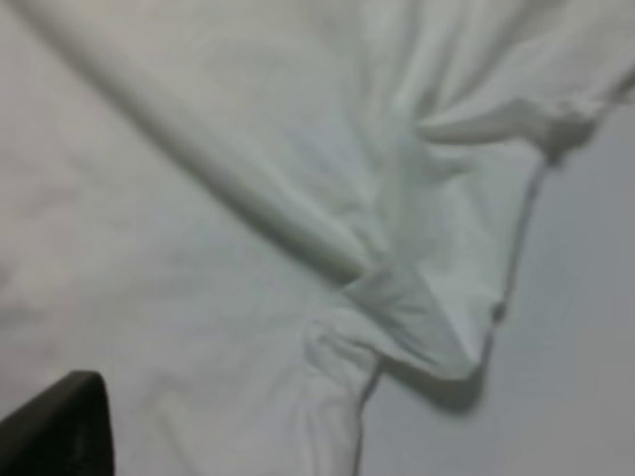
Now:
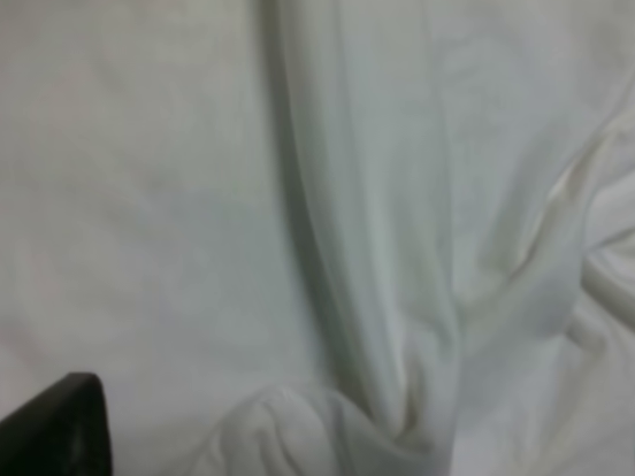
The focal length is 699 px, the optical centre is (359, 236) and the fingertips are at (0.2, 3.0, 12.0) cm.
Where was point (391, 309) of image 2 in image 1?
[327, 218]
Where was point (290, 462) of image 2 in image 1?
[355, 344]
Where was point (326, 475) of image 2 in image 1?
[377, 334]
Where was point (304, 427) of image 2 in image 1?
[343, 318]
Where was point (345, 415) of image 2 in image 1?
[353, 291]
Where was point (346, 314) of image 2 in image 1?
[310, 241]
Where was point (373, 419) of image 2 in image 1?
[361, 275]
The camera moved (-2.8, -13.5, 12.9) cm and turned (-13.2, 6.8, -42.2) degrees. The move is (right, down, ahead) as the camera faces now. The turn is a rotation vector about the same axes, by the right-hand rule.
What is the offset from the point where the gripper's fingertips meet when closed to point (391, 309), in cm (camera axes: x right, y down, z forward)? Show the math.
Match in image 1: (327, 218)
Lens distortion: small
Without the rotation = (327, 218) rotated by (13.2, -6.8, 42.2) degrees = (328, 18)
Shift in y = 18 - 309 = -291 px
Pixels from centre = 18 - 236 = -218 px
Depth = (focal length * move down - pixels from centre * move ahead) / shift = (699 * (-13.5) - (-218) * 12.9) / (-291) = (-9436.5 - (-2812.2)) / (-291) = -6624.3 / (-291) = 22.8 cm
Right of the camera = (x - centre x) * depth / focal length = (391 - 359) * 22.8 / 699 = 1.0 cm
Down from the camera = (y - centre y) * depth / focal length = (309 - 236) * 22.8 / 699 = 2.4 cm
Offset = (right, down, depth) - fingertips = (1.0, 2.4, 22.8) - (0.2, 3.0, 12.0) = (0.8, -0.6, 10.8) cm
Is that point where the fingertips would close? no
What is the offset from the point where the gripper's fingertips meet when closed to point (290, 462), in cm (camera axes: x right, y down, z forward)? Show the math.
Match in image 1: (355, 344)
Lens distortion: small
Without the rotation = (355, 344) rotated by (13.2, -6.8, 42.2) degrees = (264, 136)
Shift in y = 136 - 462 = -326 px
Pixels from centre = 136 - 236 = -100 px
Depth = (focal length * move down - pixels from centre * move ahead) / shift = (699 * (-13.5) - (-100) * 12.9) / (-326) = (-9436.5 - (-1290)) / (-326) = -8146.5 / (-326) = 25.0 cm
Right of the camera = (x - centre x) * depth / focal length = (290 - 359) * 25.0 / 699 = -2.5 cm
Down from the camera = (y - centre y) * depth / focal length = (462 - 236) * 25.0 / 699 = 8.1 cm
Offset = (right, down, depth) - fingertips = (-2.5, 8.1, 25.0) - (0.2, 3.0, 12.0) = (-2.7, 5.1, 13.0) cm
Is that point where the fingertips would close? no
